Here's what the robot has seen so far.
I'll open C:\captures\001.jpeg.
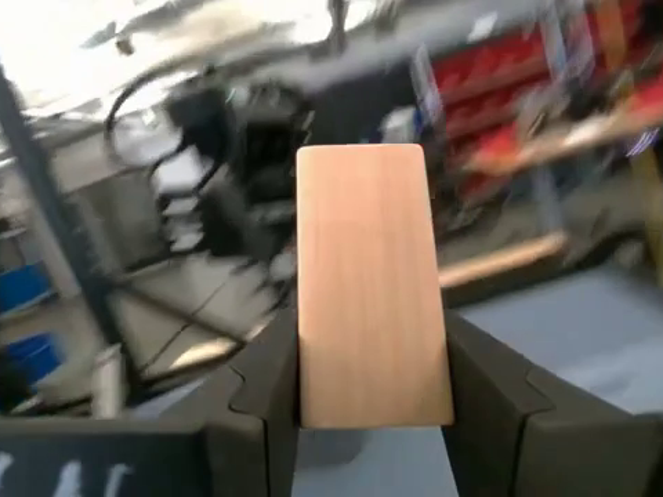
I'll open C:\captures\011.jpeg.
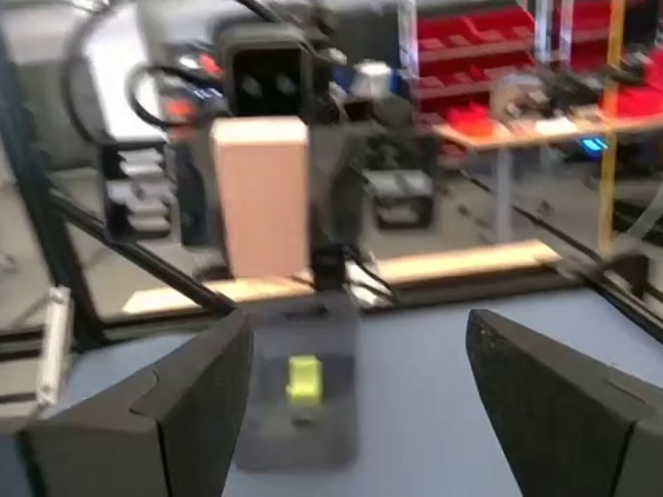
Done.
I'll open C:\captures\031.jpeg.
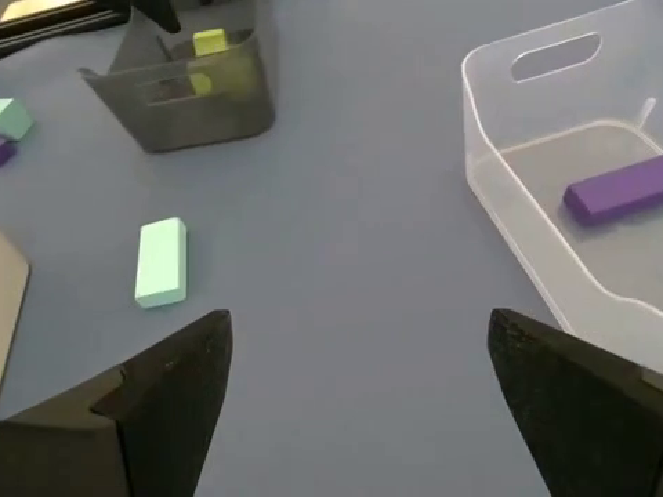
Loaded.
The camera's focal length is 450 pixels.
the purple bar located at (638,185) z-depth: 26 centimetres
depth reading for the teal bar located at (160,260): 28 centimetres
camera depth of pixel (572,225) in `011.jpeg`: 289 centimetres
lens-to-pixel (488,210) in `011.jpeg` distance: 320 centimetres
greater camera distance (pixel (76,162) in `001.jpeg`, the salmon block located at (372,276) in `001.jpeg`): pixel (76,162) in `001.jpeg`
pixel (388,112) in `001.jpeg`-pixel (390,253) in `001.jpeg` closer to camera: pixel (390,253) in `001.jpeg`
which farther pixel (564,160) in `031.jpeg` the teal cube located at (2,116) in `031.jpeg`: the teal cube located at (2,116) in `031.jpeg`
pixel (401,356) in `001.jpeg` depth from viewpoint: 9 centimetres
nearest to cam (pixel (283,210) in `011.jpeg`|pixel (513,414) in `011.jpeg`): pixel (513,414) in `011.jpeg`
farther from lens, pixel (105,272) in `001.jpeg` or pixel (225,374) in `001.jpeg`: pixel (105,272) in `001.jpeg`
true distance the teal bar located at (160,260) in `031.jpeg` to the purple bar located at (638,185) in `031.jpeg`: 29 centimetres
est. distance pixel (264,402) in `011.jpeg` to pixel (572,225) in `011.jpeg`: 291 centimetres
